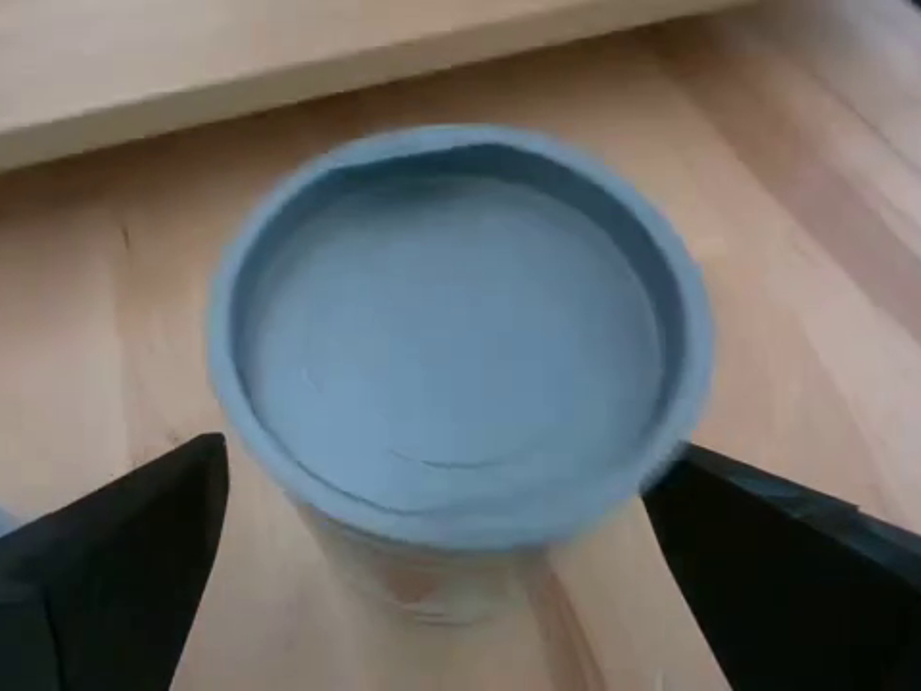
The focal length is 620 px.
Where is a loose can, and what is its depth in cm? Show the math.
Position in the image: (457, 365)
Edges: (278, 484), (637, 193)
Span in the image = √((637 − 278)² + (484 − 193)²) = 462 px
Physical span ≈ 6.4 cm
Distance = focal length × physical span ÷ span in the image = 620 × 6.4 ÷ 462 = 8.6 cm
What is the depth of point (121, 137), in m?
0.172
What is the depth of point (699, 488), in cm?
8.9
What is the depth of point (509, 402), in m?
0.082
